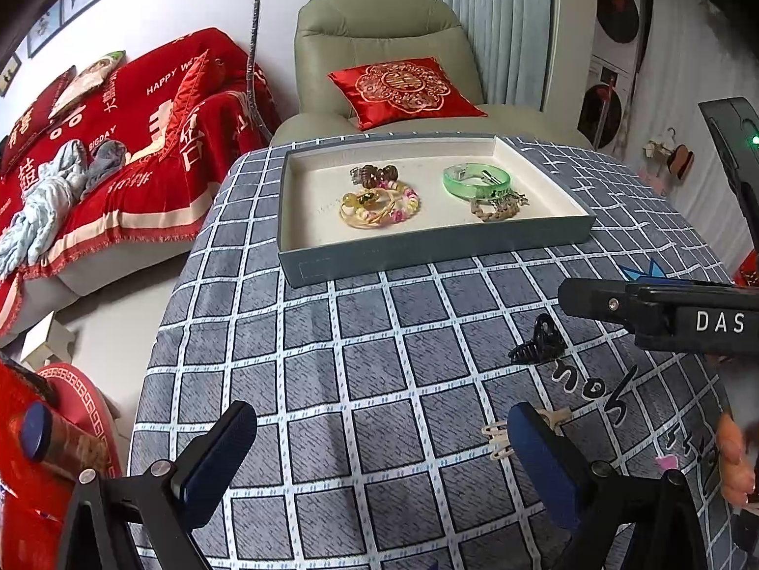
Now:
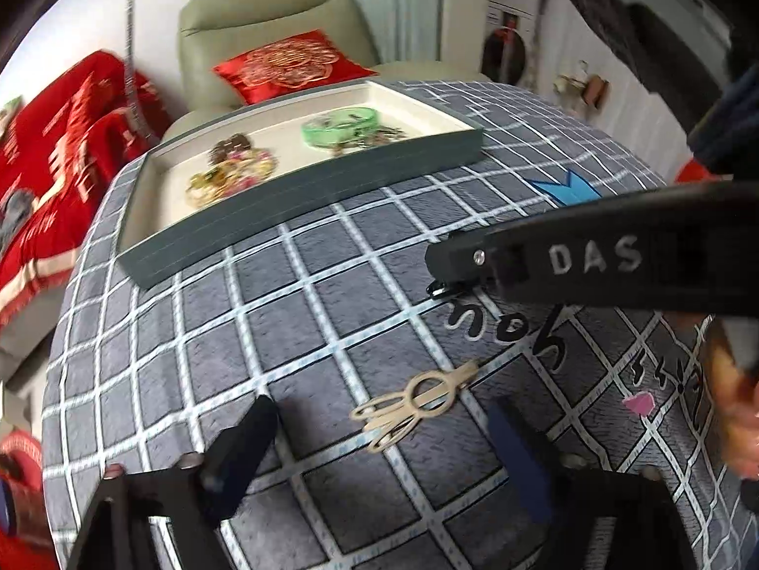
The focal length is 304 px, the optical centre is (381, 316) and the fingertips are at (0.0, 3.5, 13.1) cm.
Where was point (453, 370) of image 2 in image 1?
[553, 412]
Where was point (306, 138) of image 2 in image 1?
[446, 185]
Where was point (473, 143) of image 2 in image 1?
[585, 227]
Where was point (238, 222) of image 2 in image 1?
[399, 254]
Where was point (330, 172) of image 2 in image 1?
[477, 232]
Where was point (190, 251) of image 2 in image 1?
[348, 267]
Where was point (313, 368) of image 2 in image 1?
[458, 391]
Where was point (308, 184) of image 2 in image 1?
[459, 239]
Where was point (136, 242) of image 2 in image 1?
[299, 246]
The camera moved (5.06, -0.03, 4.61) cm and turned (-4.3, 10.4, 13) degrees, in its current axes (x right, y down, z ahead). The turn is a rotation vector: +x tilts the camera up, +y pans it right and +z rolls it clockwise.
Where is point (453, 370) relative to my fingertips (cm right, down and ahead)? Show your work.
Same point in image 1: (553, 412)
Lens distortion: too large to triangulate
Estimated depth ~ 12.3 cm
Right of the camera = (x - centre x) * depth / focal length = (453 - 381) * 12.3 / 304 = 2.9 cm
Down from the camera = (y - centre y) * depth / focal length = (370 - 316) * 12.3 / 304 = 2.2 cm
Offset = (right, down, depth) - fingertips = (2.9, 2.2, 12.3) - (0.0, 3.5, 13.1) = (2.9, -1.3, -0.8) cm
Would closing now pinch that exact spot? maybe
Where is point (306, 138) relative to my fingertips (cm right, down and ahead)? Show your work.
Same point in image 1: (446, 185)
Lens distortion: too large to triangulate
Estimated depth ~ 24.0 cm
Right of the camera ~ -7.0 cm
Down from the camera ~ -16.5 cm
Offset = (right, down, depth) - fingertips = (-7.0, -16.5, 24.0) - (0.0, 3.5, 13.1) = (-7.0, -20.0, 10.9) cm
Would closing now pinch that exact spot? no
